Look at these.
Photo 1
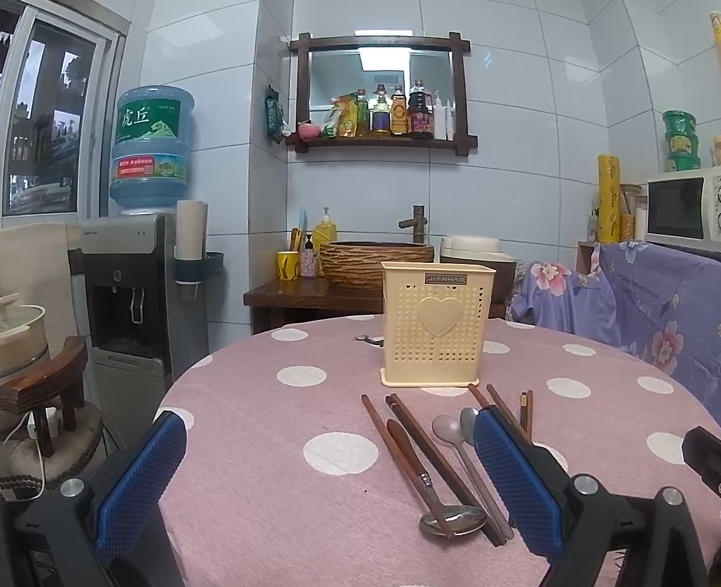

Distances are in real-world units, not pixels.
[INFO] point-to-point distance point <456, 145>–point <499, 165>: 0.21 m
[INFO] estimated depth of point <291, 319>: 1.12 m
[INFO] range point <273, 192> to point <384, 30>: 0.91 m
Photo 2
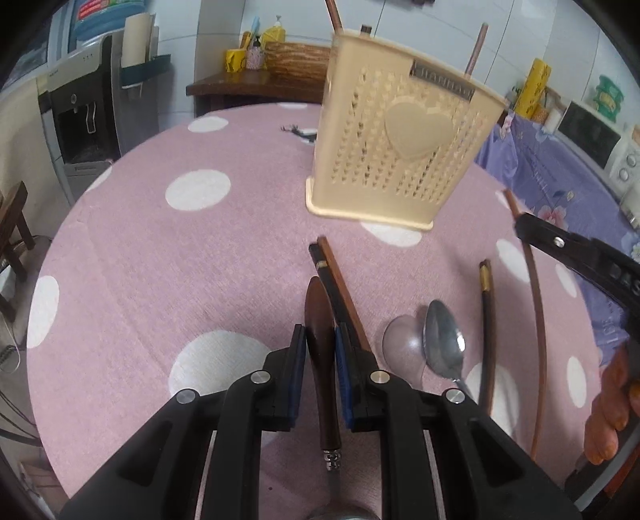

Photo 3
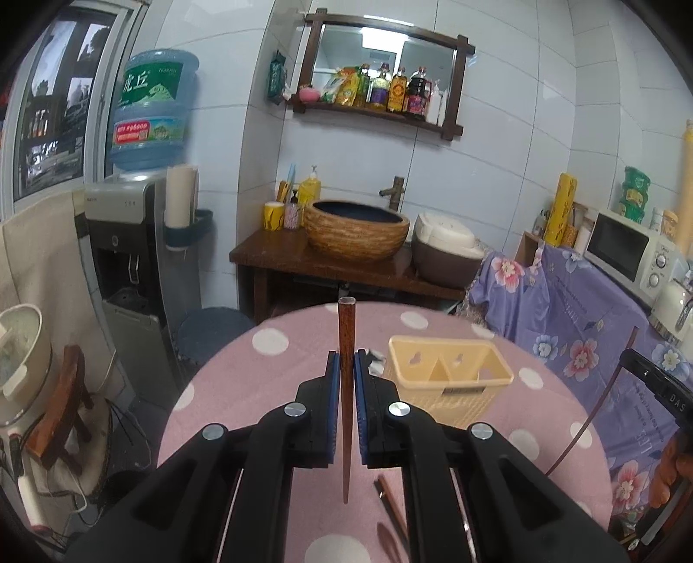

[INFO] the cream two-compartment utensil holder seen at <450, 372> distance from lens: 0.31 m
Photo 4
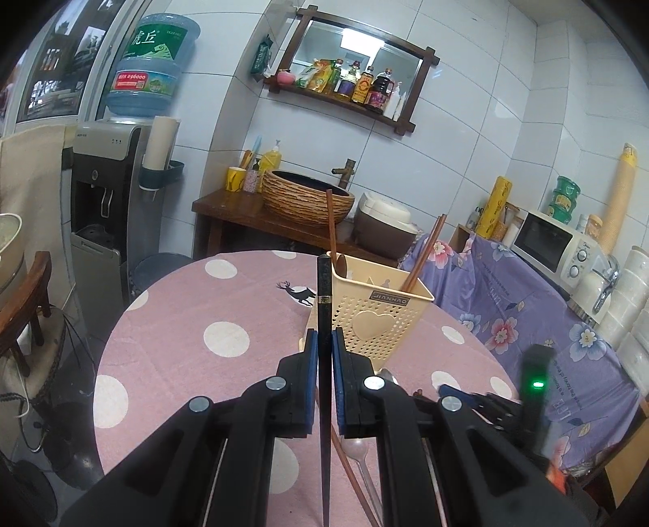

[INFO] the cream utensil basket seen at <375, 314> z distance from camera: 0.30 m
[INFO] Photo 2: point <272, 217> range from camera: 0.20 m
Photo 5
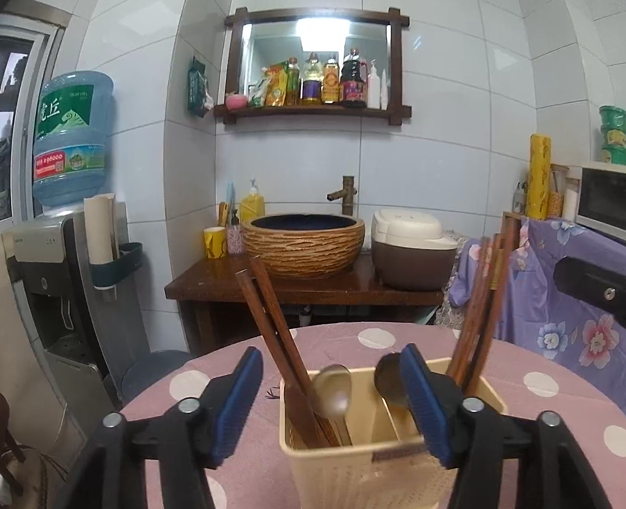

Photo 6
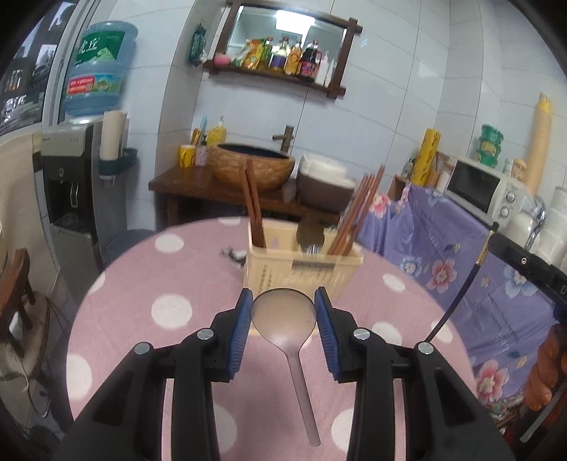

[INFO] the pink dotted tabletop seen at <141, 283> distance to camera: 0.32 m
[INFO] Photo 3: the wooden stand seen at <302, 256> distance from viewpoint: 0.85 m
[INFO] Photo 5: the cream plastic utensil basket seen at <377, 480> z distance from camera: 0.13 m
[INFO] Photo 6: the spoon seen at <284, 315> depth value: 0.11 m
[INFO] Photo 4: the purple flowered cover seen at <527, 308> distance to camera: 0.70 m
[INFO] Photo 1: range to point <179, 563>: 0.16 m
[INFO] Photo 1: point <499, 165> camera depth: 1.36 m
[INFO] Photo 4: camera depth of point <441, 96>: 0.98 m
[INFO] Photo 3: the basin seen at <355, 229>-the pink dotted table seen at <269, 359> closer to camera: The pink dotted table
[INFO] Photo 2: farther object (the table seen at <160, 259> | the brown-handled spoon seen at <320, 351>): The table
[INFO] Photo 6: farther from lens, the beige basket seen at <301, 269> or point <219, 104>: Point <219, 104>
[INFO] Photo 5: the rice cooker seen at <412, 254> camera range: 0.66 m
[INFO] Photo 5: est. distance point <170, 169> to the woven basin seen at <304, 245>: 0.47 m
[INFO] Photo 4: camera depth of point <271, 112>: 1.03 m
